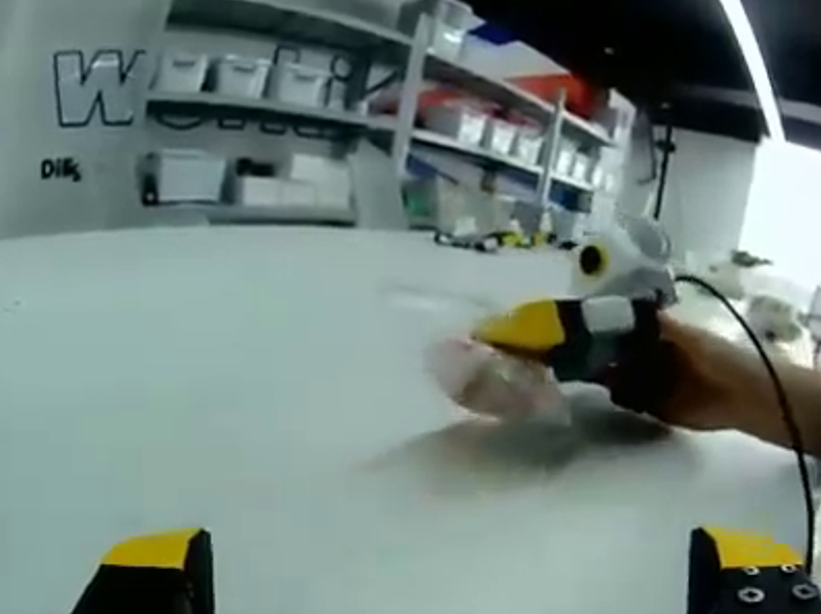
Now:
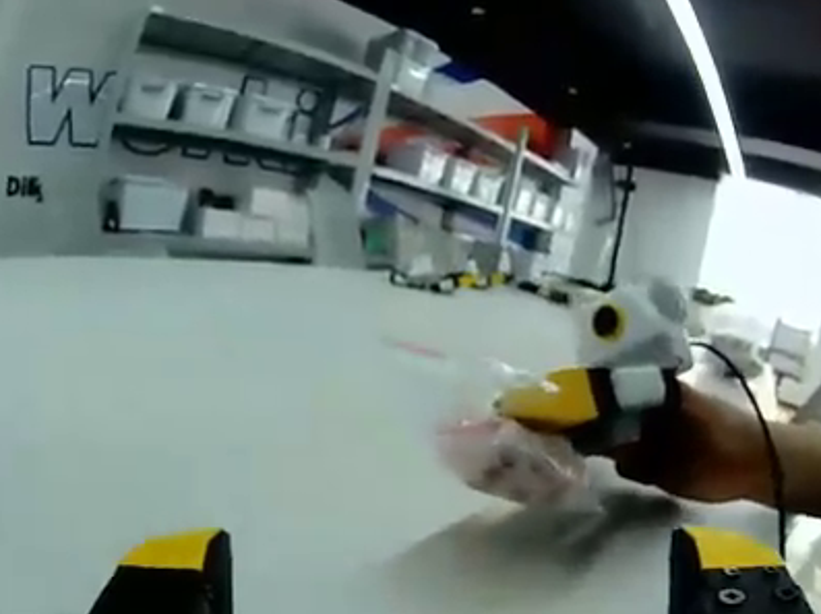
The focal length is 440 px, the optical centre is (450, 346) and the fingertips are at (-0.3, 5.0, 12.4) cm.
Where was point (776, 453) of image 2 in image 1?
[784, 395]
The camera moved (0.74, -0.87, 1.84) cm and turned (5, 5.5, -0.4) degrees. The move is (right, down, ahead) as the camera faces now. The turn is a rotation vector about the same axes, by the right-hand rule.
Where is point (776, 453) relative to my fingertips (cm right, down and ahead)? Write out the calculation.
Match in image 1: (784, 395)
Lens distortion: too large to triangulate
Estimated depth ~ 24.0 cm
Right of the camera ~ 23.0 cm
Down from the camera ~ 7.6 cm
Offset = (right, down, depth) - fingertips = (23.0, 7.6, 24.0) - (-0.3, 5.0, 12.4) = (23.3, 2.6, 11.6) cm
Between the fingers? no
